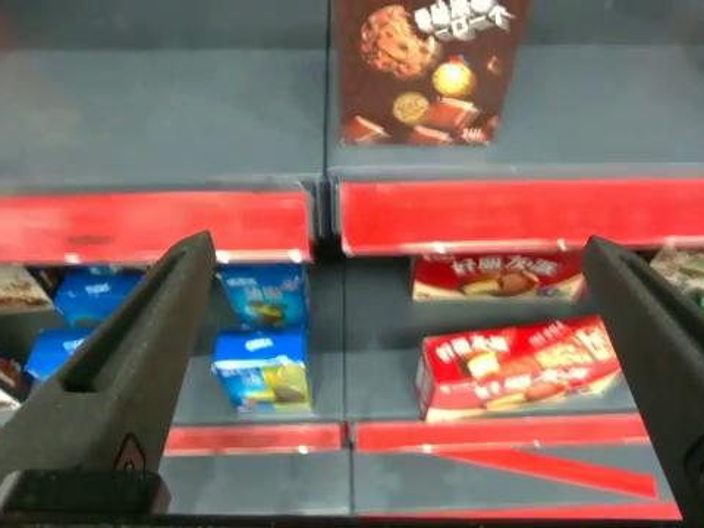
Query: Is the surface at [690, 179] more remote from the camera than the surface at [258, 279]? Yes or no?
Result: no
Query: Does the camera see the surface at [657, 60] from a shorter distance than the surface at [289, 248]? Yes or no?
Result: no
Query: Depth-wise, the surface at [235, 333] or the surface at [550, 478]: which comes first?
Result: The surface at [235, 333] is in front.
Query: dist the surface at [235, 333] to the surface at [19, 395]?
Result: About 30.0 cm, straight-line.
Query: What's the depth to the surface at [19, 395]?
Result: About 59.7 cm from the camera.
Query: How far is the surface at [258, 279] located from the surface at [690, 179]?
Result: About 43.8 cm, straight-line.
